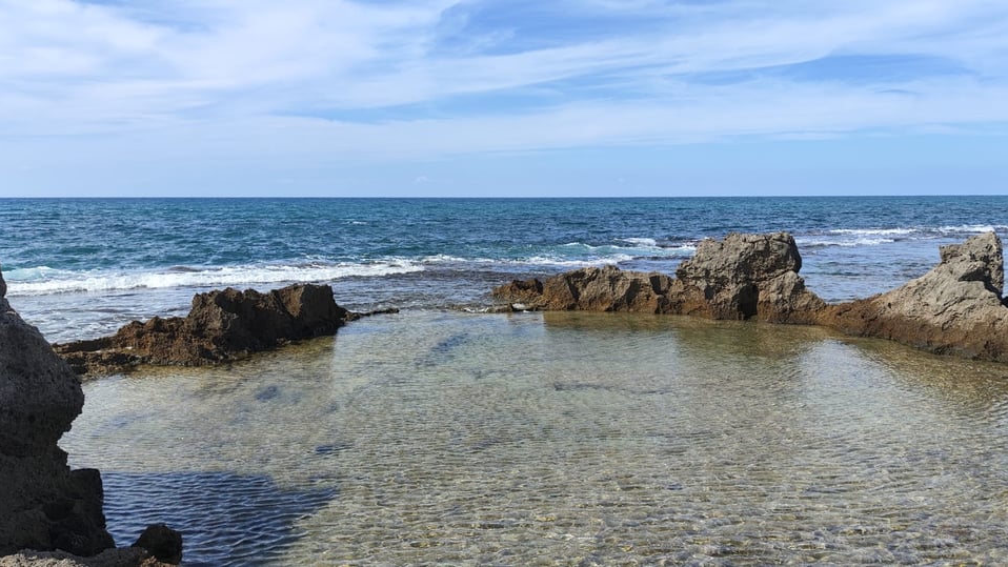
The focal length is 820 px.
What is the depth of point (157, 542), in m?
5.324
